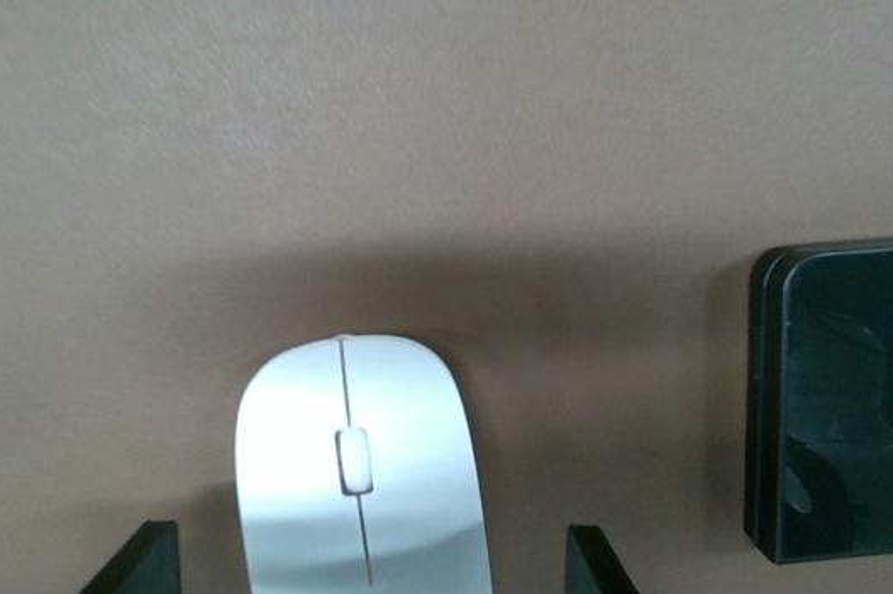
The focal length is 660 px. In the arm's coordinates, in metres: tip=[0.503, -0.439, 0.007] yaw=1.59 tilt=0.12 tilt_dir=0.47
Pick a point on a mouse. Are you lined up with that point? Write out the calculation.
Mouse: pixel (360, 491)
Going straight down, the gripper lands at: (374, 539)
Offset right in the image ~ -0.003 m
Offset up in the image ~ 0.015 m
Image right, in the arm's axes = (cos(yaw), sin(yaw)) = (cos(1.59), sin(1.59)) = (-0.019, 1.000)
Image up, in the arm's axes = (-sin(yaw), cos(yaw)) = (-1.000, -0.019)
Move = offset right * image right + offset up * image up = -0.003 * (-0.019, 1.000) + 0.015 * (-1.000, -0.019) = (-0.015, -0.003) m
Goal = tip + move = (0.503, -0.439) + (-0.015, -0.003) = (0.488, -0.442) m
Length of the move = sqrt((-0.015)**2 + (-0.003)**2) = 0.015 m
Lined up (within 0.02 m)? 0.015 < 0.02, so yes
